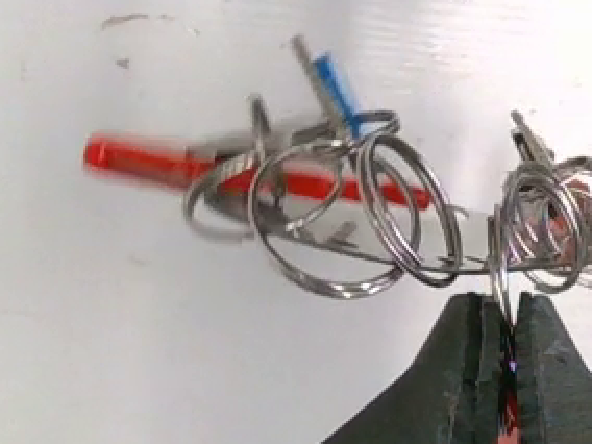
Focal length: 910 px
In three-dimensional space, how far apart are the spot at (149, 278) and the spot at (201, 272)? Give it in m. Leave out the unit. 0.020
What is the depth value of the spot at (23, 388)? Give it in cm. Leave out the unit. 39.9
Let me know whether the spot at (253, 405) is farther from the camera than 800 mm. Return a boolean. false
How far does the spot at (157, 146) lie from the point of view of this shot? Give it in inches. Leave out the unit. 14.8
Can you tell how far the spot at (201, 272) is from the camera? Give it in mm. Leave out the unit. 387
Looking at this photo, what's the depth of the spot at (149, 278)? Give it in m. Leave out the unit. 0.388
